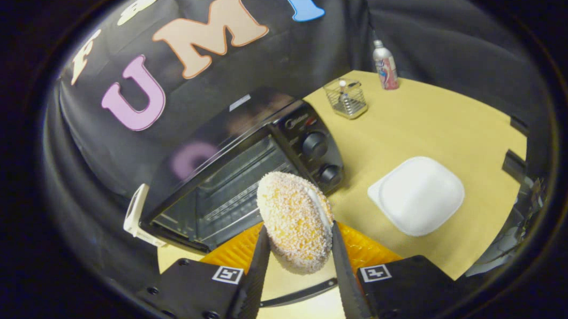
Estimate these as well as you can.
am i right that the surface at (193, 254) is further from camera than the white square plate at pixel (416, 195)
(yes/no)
Yes
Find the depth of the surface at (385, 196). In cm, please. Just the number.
23.9
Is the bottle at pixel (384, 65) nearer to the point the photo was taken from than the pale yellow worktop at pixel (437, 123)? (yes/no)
No
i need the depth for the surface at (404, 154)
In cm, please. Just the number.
28.1
